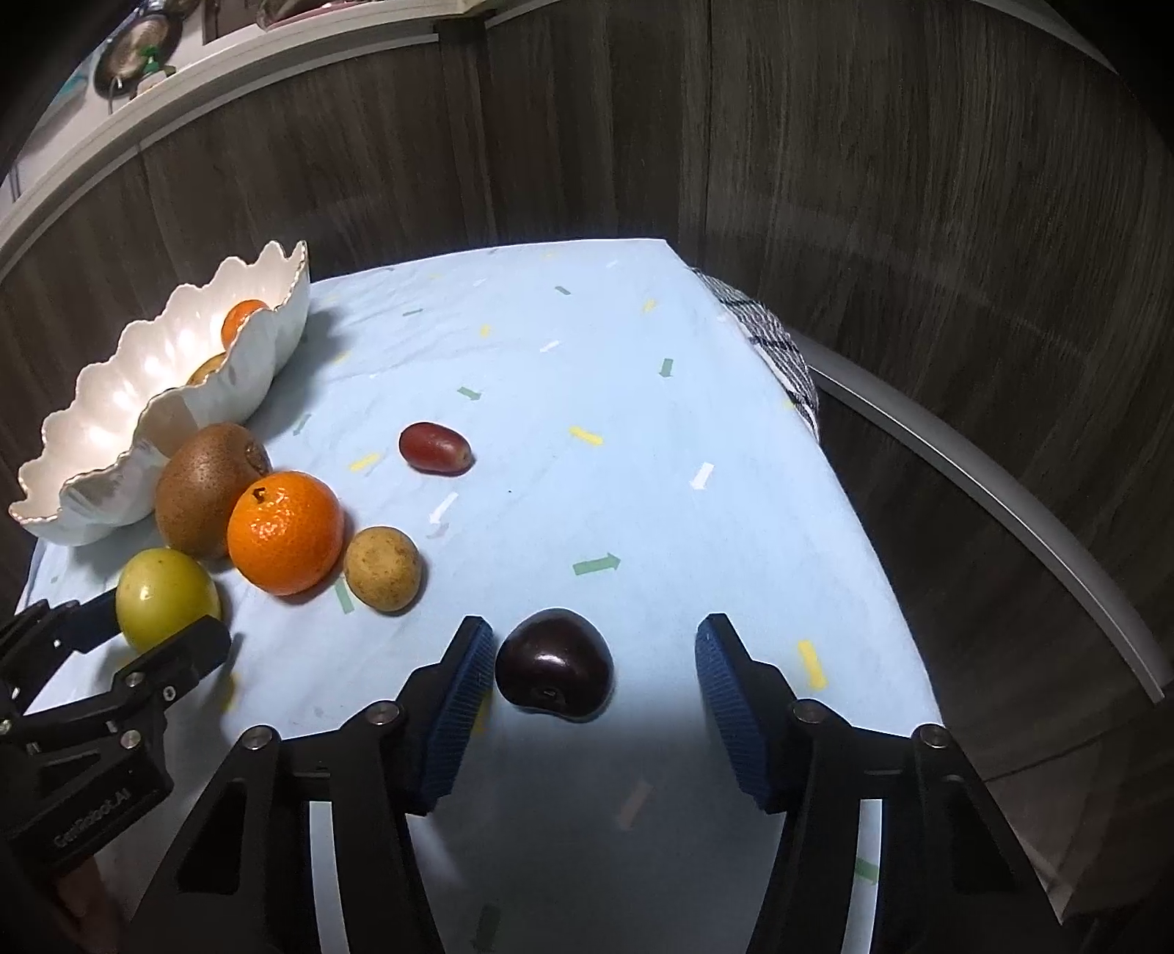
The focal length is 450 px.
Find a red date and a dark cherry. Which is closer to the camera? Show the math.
Red date: at (435, 448), depth ≈ 16.7 cm
Dark cherry: at (555, 668), depth ≈ 10.1 cm
Comparison: 10.1 < 16.7
Closer: dark cherry
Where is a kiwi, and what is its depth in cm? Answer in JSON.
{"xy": [206, 489], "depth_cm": 12.7}
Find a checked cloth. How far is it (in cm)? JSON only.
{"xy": [778, 353], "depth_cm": 22.4}
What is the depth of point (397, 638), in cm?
13.0
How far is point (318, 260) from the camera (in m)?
0.443
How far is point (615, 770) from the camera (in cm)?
10.3
